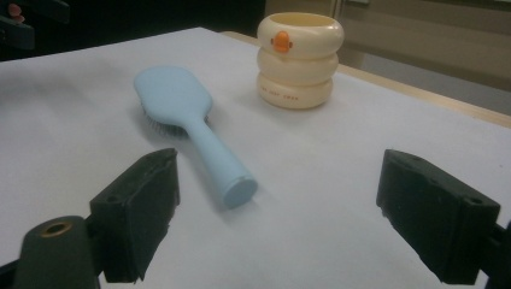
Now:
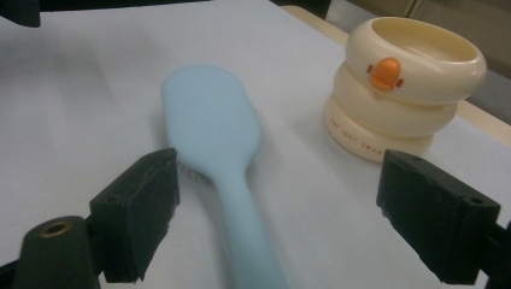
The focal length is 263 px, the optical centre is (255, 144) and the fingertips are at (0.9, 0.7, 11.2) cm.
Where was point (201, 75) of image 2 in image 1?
[161, 70]
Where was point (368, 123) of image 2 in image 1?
[283, 80]
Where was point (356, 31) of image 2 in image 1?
[261, 23]
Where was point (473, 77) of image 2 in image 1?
[337, 36]
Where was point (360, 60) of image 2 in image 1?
[266, 38]
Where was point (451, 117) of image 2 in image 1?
[336, 66]
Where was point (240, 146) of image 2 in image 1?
[197, 104]
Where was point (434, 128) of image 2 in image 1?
[327, 74]
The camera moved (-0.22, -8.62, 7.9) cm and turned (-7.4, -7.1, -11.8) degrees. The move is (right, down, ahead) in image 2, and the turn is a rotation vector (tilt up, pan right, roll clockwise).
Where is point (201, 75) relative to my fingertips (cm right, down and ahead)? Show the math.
In image 1: (161, 70)
Lens distortion: small
Without the rotation = (161, 70) rotated by (7.4, 7.1, 11.8) degrees = (213, 20)
Shift in y = 20 - 75 = -55 px
Pixels from centre = 20 - 144 = -124 px
Depth = (focal length * move down - pixels from centre * move ahead) / shift = (263 * (-8.62) - (-124) * 7.9) / (-55) = (-2267.06 - (-979.6)) / (-55) = -1287.46 / (-55) = 23.4 cm
Right of the camera = (x - centre x) * depth / focal length = (201 - 255) * 23.4 / 263 = -4.8 cm
Down from the camera = (y - centre y) * depth / focal length = (75 - 144) * 23.4 / 263 = -6.1 cm
Offset = (right, down, depth) - fingertips = (-4.8, -6.1, 23.4) - (0.9, 0.7, 11.2) = (-5.7, -6.8, 12.2) cm
Would closing now pinch that exact spot? no
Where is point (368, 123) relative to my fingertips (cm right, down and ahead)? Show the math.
In image 1: (283, 80)
Lens distortion: small
Without the rotation = (283, 80) rotated by (7.4, 7.1, 11.8) degrees = (335, 52)
Shift in y = 52 - 123 = -71 px
Pixels from centre = 52 - 144 = -92 px
Depth = (focal length * move down - pixels from centre * move ahead) / shift = (263 * (-8.62) - (-92) * 7.9) / (-71) = (-2267.06 - (-726.8)) / (-71) = -1540.26 / (-71) = 21.7 cm
Right of the camera = (x - centre x) * depth / focal length = (368 - 255) * 21.7 / 263 = 9.3 cm
Down from the camera = (y - centre y) * depth / focal length = (123 - 144) * 21.7 / 263 = -1.7 cm
Offset = (right, down, depth) - fingertips = (9.3, -1.7, 21.7) - (0.9, 0.7, 11.2) = (8.4, -2.4, 10.5) cm
Would closing now pinch that exact spot? no
